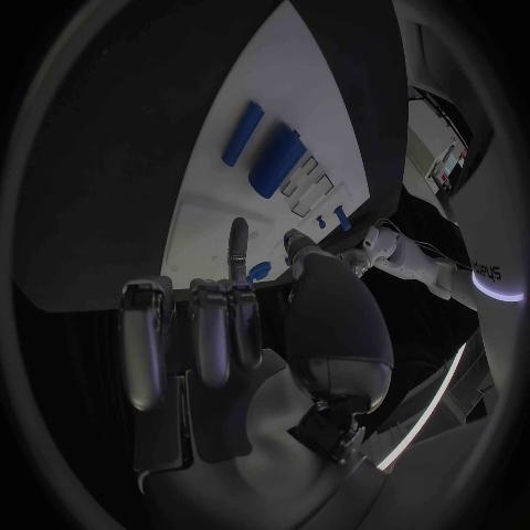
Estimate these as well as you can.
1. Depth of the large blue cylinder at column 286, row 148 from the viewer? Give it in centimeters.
12.0
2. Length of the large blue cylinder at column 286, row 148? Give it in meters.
0.062
